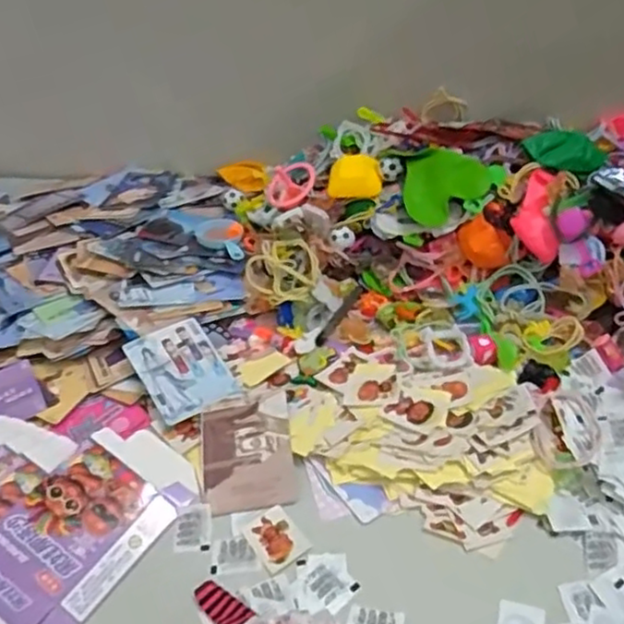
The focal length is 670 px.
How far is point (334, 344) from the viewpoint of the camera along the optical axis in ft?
1.718

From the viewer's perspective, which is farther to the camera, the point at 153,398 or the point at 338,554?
the point at 153,398

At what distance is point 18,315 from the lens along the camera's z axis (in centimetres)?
57.4

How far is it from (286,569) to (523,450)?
16.6cm

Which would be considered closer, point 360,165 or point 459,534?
point 459,534

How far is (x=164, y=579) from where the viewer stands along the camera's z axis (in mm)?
414

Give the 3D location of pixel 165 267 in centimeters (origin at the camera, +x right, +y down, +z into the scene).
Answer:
(-12.8, -3.9, 58.6)

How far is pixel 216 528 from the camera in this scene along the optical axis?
43.4 cm

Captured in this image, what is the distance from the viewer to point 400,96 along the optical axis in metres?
0.667

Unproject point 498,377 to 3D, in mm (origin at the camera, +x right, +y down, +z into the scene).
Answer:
(132, 46, 473)

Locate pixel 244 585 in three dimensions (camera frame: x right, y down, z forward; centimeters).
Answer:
(-4.1, 16.4, 40.2)

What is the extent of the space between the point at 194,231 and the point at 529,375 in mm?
337

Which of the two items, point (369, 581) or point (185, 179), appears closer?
point (369, 581)

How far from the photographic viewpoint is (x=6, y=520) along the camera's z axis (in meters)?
0.423

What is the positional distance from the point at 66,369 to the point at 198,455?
0.151 metres

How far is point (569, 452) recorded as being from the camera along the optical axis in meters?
0.423

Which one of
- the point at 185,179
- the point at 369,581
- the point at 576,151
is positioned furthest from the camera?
the point at 185,179

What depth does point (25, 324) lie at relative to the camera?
56.5 centimetres

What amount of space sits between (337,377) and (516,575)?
0.588ft

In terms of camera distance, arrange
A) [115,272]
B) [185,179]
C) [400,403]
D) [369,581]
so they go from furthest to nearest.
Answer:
[185,179]
[115,272]
[400,403]
[369,581]

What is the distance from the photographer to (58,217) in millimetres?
696

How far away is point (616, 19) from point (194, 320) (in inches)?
19.08

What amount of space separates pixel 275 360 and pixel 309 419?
0.070 metres
